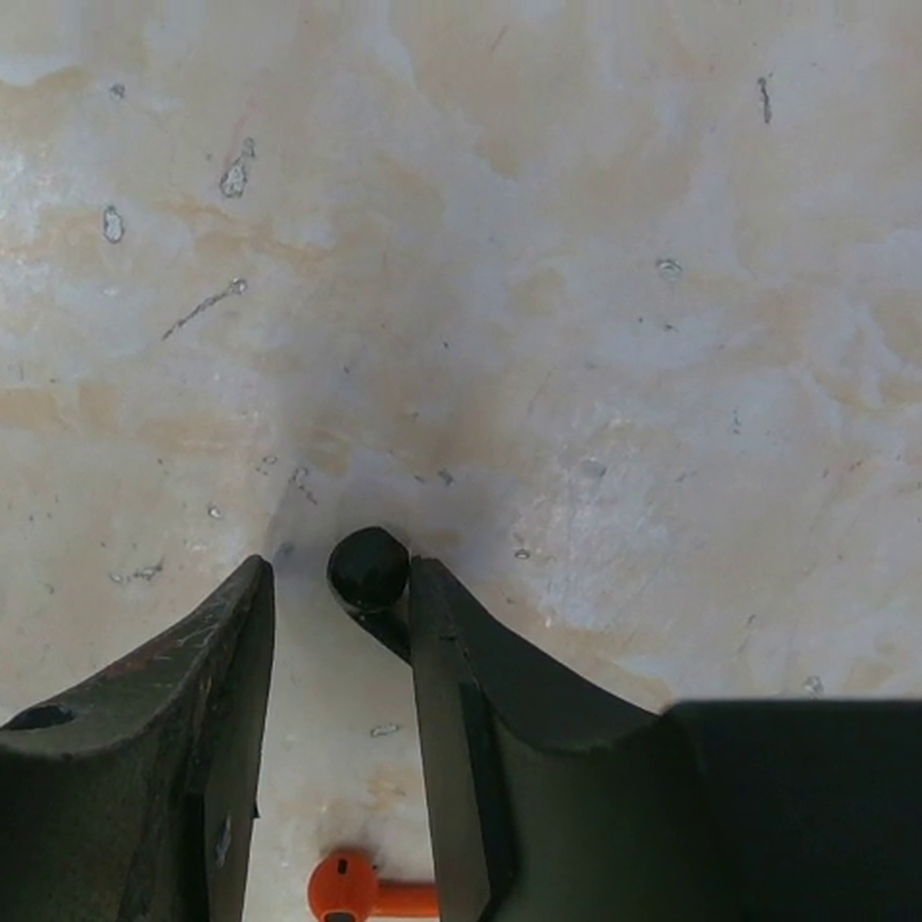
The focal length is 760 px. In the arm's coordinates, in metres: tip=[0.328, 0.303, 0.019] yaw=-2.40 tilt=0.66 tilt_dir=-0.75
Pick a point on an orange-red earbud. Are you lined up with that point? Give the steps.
Orange-red earbud: at (346, 888)
Spot straight below the gripper: (346, 568)
Gap right in the picture ≈ 0.000 m
Gap up in the picture ≈ -0.072 m
Picture right, in the arm's axes = (cos(yaw), sin(yaw)) = (cos(-2.40), sin(-2.40)) = (-0.737, -0.675)
Picture up, in the arm's axes = (-sin(yaw), cos(yaw)) = (0.675, -0.737)
Move = gap right * picture right + gap up * picture up = 0.000 * (-0.737, -0.675) + (-0.072) * (0.675, -0.737) = (-0.049, 0.053) m
Goal = tip + move = (0.328, 0.303) + (-0.049, 0.053) = (0.279, 0.356) m
Length of the move = sqrt((-0.049)^2 + 0.053^2) = 0.072 m
Lined up (within 0.02 m)? 0.072 >= 0.02, so no
